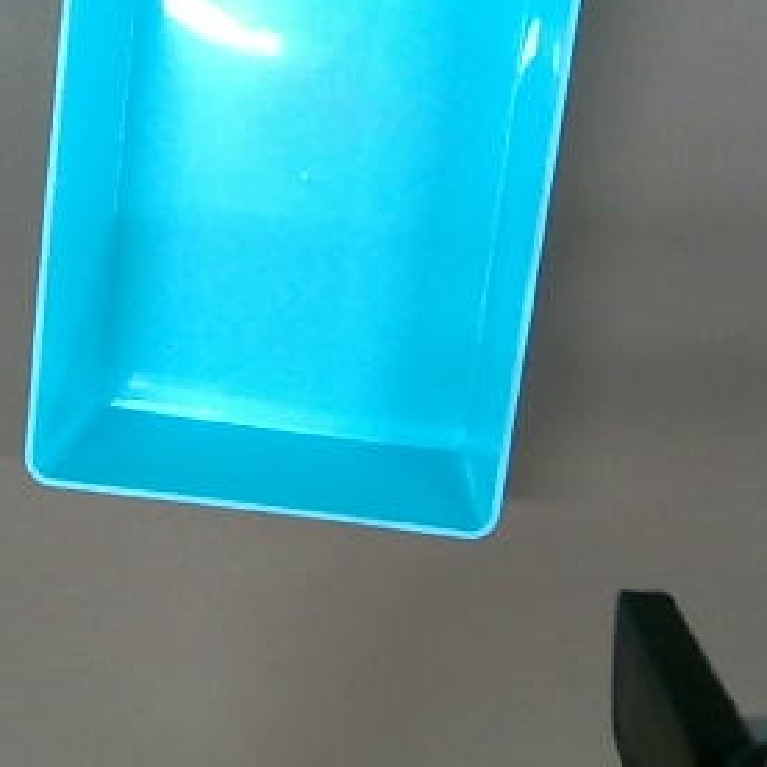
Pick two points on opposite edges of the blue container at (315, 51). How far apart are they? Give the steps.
Physical span: about 24.2 cm
Opposite edges: (55, 154), (546, 215)
Apparent span = sqrt((546 - 55)^2 + (215 - 154)^2) = 495 px
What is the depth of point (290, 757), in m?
0.673
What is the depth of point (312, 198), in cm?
61.7
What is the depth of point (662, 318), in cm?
62.8
